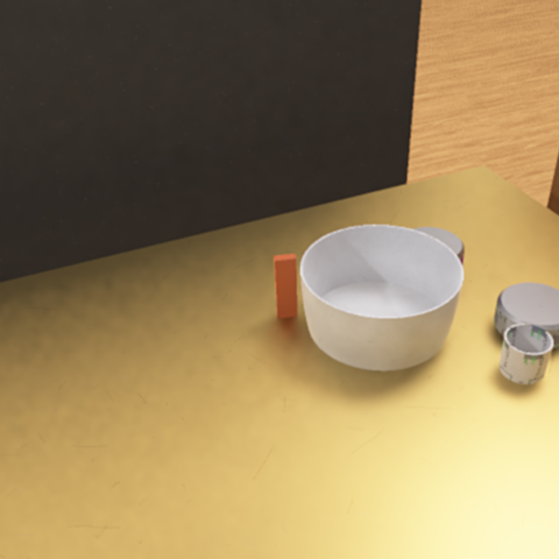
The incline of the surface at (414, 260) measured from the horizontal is 84°.
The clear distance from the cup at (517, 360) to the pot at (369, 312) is 6 cm.
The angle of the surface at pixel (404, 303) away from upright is 90°.
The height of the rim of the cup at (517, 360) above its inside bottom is 4 cm.
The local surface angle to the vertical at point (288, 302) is 0°.
